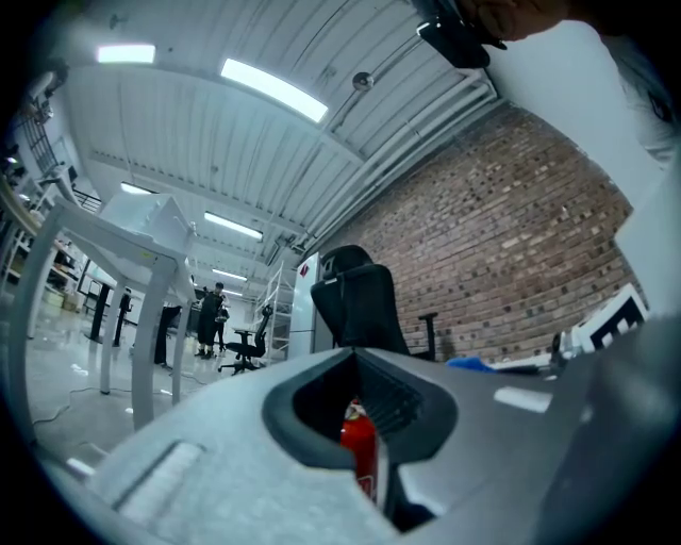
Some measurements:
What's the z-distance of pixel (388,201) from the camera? 1.879 m
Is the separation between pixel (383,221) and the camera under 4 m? yes
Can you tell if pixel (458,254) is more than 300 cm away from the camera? no
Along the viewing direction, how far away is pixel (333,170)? 2.152 m
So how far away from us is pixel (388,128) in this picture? 1.571 m
